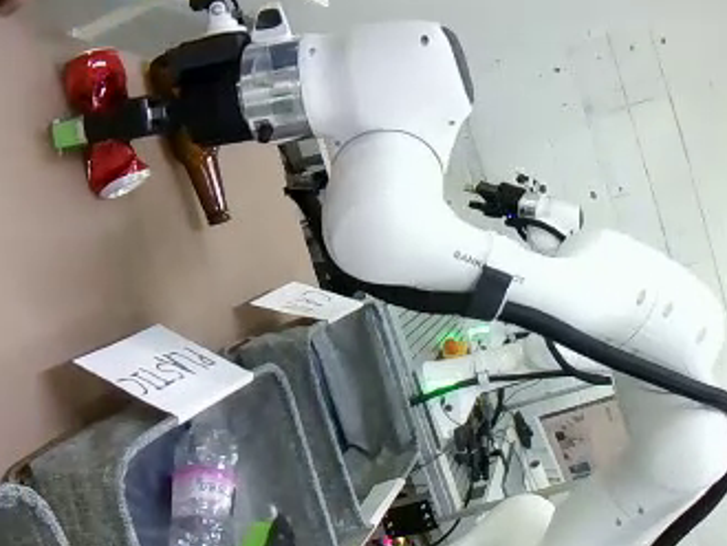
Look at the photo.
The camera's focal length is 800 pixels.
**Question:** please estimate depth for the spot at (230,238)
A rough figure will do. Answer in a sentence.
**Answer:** It's roughly 937 mm from the lens.

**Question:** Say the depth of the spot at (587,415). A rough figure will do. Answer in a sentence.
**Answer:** The depth is 2690 mm.

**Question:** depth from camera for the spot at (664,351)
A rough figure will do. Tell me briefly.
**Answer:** Roughly 591 mm from the viewpoint.

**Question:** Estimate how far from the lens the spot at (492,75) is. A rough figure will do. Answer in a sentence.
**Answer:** It's roughly 3307 mm from the lens.

